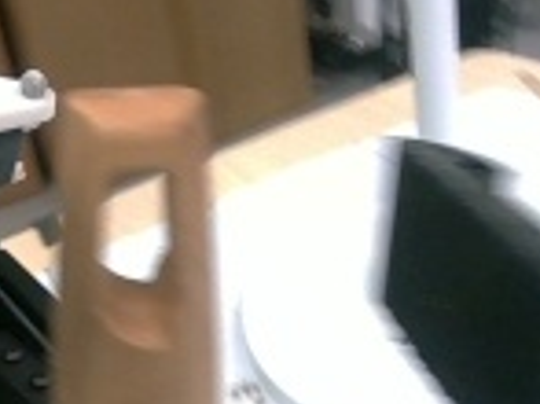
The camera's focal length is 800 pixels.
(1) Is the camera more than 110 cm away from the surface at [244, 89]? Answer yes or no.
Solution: Yes.
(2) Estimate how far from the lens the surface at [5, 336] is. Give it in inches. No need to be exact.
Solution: 7 in.
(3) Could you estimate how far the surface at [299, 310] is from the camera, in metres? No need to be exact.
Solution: 0.44 m.
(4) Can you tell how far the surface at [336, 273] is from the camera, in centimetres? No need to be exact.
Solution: 47 cm.
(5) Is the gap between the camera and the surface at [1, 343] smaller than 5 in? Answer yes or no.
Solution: No.
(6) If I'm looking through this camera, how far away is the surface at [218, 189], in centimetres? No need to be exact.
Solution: 61 cm.
